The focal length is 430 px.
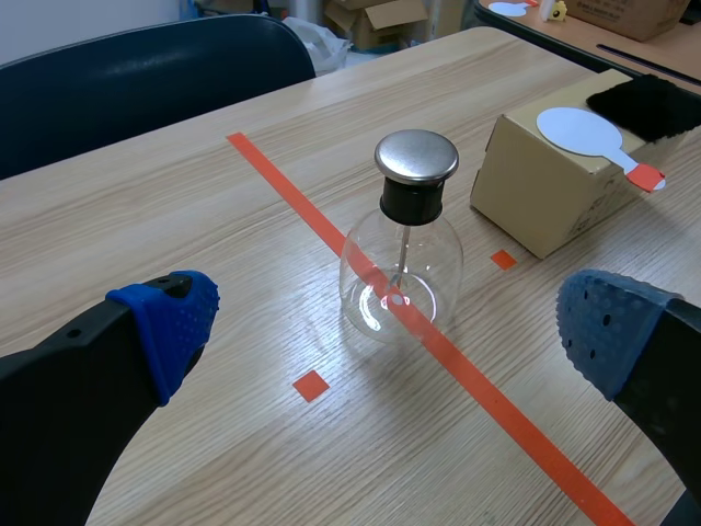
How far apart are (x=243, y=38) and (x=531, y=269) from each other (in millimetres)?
475

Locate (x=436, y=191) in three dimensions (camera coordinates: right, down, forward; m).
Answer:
(0.049, -0.048, 0.258)

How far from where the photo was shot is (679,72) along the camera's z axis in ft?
2.162

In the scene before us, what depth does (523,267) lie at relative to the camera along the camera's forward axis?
0.402m

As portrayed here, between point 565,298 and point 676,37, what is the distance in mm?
919

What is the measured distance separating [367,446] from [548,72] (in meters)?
0.627

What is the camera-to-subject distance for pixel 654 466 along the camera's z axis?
0.292 meters

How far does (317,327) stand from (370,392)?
0.232 ft

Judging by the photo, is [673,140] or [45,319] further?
[673,140]

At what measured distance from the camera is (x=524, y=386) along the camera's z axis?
1.072ft

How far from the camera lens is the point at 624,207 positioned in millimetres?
461

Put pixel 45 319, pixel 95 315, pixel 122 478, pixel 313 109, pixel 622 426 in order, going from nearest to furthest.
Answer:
pixel 95 315
pixel 122 478
pixel 622 426
pixel 45 319
pixel 313 109

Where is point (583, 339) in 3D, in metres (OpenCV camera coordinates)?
(0.051, 0.015, 0.095)

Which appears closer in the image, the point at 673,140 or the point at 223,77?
the point at 673,140

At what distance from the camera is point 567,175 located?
1.135ft

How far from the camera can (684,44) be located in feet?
2.375

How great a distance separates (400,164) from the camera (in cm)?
24.5
